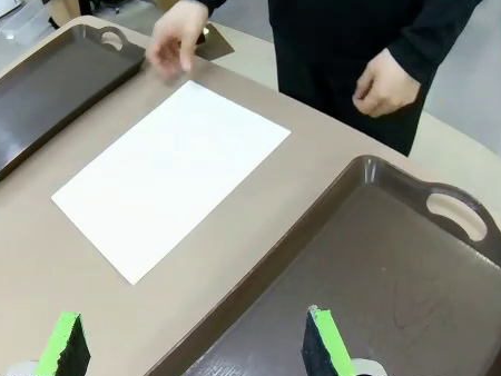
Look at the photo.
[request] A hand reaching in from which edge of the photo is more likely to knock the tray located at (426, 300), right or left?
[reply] Right.
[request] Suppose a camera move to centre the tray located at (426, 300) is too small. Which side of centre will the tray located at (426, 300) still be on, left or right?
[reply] Right.
